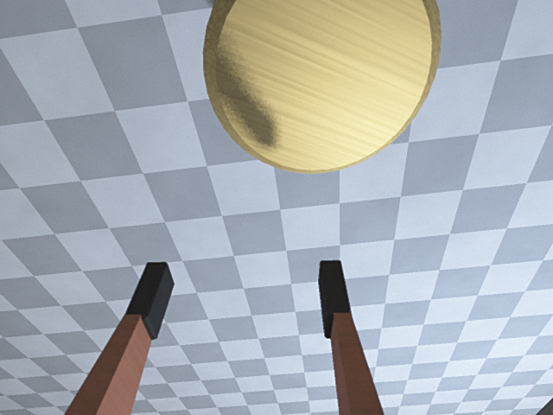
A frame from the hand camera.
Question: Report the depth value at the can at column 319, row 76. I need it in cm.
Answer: It's about 8.9 centimeters away.

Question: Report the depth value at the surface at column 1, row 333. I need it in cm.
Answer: It's about 38.4 centimeters away.

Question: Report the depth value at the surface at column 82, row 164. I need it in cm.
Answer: It's about 24.4 centimeters away.

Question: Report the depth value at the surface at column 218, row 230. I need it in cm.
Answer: It's about 28.8 centimeters away.

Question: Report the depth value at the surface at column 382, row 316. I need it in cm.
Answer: It's about 37.8 centimeters away.

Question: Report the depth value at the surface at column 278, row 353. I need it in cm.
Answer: It's about 42.7 centimeters away.

